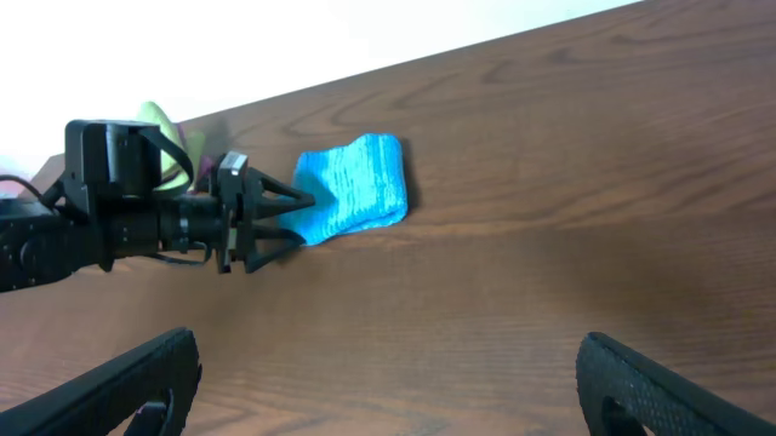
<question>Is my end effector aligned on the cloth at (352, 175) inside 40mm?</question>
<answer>no</answer>
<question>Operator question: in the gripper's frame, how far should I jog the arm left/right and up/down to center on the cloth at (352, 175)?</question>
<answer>42mm to the left and 82mm down</answer>
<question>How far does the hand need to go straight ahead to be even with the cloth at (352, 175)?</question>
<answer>385mm</answer>
